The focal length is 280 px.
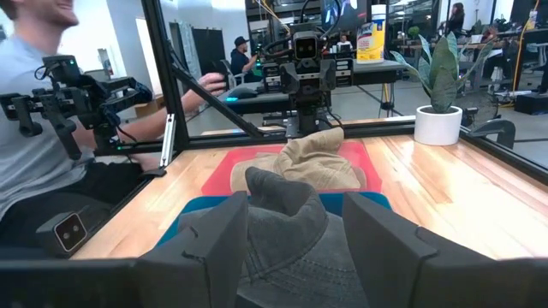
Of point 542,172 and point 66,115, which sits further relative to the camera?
point 66,115

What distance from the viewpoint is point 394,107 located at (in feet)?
4.921

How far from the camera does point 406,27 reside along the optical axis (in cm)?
460.1

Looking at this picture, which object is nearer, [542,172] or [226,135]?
[542,172]

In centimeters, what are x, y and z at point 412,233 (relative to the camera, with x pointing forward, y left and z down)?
(7.1, -3.6, 2.0)

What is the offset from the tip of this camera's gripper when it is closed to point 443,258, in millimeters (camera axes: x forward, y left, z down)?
(-50, -26, 4)

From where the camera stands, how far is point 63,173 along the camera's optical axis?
0.738m

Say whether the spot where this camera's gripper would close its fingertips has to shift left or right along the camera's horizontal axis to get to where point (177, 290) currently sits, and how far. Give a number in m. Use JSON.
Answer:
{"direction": "left", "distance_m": 0.025}

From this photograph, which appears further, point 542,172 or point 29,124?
point 29,124

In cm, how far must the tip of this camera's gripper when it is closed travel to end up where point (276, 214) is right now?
12.7

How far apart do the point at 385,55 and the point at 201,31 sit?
4.962 m

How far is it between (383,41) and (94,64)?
5.316 metres

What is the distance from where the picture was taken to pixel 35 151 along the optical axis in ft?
2.237

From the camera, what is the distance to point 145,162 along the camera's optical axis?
0.751m

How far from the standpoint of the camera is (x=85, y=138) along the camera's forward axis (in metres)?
0.788

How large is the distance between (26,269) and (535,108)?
176.55 inches

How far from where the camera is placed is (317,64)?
569mm

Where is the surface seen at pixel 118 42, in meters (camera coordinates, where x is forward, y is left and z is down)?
(4.962, 2.765, -2.036)

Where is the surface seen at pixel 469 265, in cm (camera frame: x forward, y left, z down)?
(5.3, -3.9, 2.2)

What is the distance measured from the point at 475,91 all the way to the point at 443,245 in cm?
423.2

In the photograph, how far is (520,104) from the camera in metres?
3.314

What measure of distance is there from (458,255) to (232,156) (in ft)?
1.631

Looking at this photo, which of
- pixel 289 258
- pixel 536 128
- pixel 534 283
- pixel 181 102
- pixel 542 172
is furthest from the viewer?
pixel 536 128

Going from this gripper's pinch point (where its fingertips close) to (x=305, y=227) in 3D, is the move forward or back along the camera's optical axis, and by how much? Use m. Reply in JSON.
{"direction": "forward", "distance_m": 0.118}

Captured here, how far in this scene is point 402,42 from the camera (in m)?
4.728

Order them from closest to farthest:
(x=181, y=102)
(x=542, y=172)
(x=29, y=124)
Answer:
1. (x=542, y=172)
2. (x=29, y=124)
3. (x=181, y=102)

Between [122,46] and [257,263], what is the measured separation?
589.5 cm
